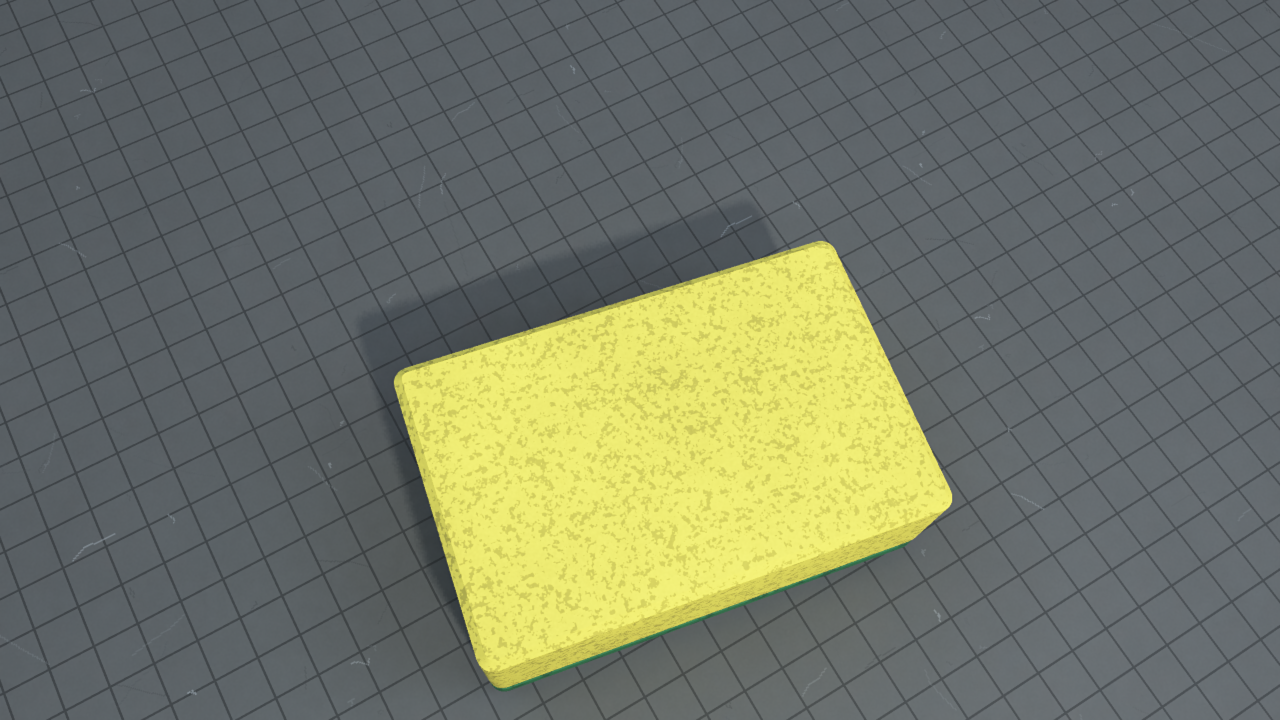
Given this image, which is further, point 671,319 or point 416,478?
point 416,478

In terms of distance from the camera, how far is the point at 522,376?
24.9 centimetres

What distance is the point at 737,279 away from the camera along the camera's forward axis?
0.855 ft

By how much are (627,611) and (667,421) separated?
4.2cm

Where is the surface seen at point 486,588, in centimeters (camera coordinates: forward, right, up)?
(23.1, -3.1, -4.7)

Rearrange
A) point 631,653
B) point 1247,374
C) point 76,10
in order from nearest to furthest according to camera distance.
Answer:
point 631,653
point 1247,374
point 76,10

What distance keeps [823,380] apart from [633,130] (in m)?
0.11

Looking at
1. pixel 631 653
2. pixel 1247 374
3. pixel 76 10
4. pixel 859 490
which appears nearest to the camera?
pixel 859 490

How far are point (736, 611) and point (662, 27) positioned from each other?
0.17 m

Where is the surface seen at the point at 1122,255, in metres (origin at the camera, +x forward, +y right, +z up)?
(0.311, 0.133, 0.029)

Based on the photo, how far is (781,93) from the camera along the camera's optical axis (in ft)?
1.07

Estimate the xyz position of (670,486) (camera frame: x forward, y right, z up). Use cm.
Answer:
(24.1, 0.7, -2.7)

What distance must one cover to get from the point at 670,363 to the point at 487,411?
0.04 m

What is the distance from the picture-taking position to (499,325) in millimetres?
295

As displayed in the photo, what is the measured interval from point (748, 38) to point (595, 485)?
0.16m

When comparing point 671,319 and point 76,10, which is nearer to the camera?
point 671,319

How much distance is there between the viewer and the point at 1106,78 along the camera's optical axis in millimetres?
334

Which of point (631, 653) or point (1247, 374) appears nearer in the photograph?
point (631, 653)

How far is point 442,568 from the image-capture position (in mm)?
269

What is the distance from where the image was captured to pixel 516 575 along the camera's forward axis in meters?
0.23

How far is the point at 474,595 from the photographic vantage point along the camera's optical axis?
0.755 feet

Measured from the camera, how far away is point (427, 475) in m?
0.24
